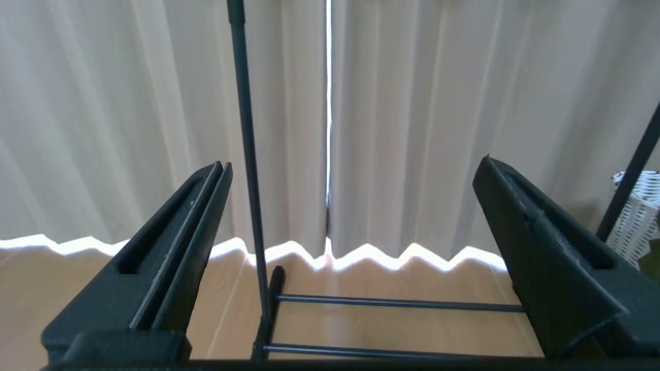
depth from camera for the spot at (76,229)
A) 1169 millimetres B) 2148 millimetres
A
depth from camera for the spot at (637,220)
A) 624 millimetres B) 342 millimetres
A
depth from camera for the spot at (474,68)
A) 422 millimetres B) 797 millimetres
B
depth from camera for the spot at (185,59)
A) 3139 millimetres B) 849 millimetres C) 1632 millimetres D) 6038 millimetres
B
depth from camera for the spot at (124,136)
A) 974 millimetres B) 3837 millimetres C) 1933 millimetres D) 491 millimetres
A
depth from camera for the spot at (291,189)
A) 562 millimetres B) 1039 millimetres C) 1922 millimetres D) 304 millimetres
B
